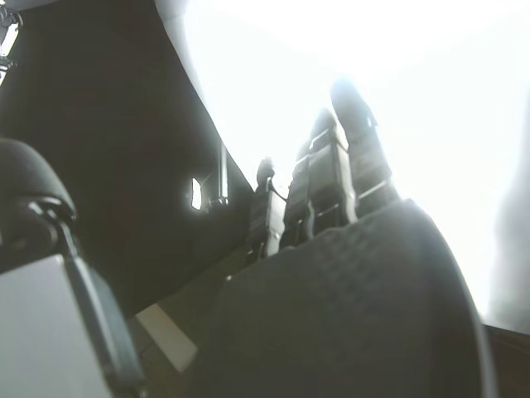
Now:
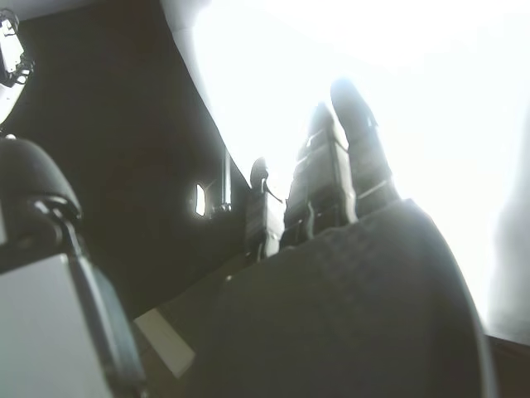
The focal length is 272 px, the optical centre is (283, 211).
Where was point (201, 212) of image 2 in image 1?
[198, 206]
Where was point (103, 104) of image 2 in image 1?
[95, 99]
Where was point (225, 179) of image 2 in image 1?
[222, 172]
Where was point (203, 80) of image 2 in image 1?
[196, 71]
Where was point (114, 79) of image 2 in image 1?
[105, 72]
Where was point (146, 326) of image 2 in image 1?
[148, 321]
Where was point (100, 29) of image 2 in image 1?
[89, 20]
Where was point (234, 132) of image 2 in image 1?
[229, 124]
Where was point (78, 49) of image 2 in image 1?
[67, 42]
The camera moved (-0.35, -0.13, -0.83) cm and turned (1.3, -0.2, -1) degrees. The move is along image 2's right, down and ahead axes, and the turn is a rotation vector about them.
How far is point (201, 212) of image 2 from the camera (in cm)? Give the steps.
In image 1: (198, 206)
Lens distortion: small
Corrected for the turn = (198, 206) rotated by (-1.3, 0.2, 1) degrees = (199, 211)
Disparity in x = 199 − 201 = -2 px, too small to triangulate
Estimated depth ≈ 62.2 cm
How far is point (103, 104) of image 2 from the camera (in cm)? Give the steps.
In image 1: (95, 99)
Lens distortion: small
Corrected for the turn = (95, 99) rotated by (-1.3, 0.2, 1) degrees = (100, 103)
Disparity in x = 100 − 103 = -3 px, too small to triangulate
Estimated depth ≈ 68.0 cm
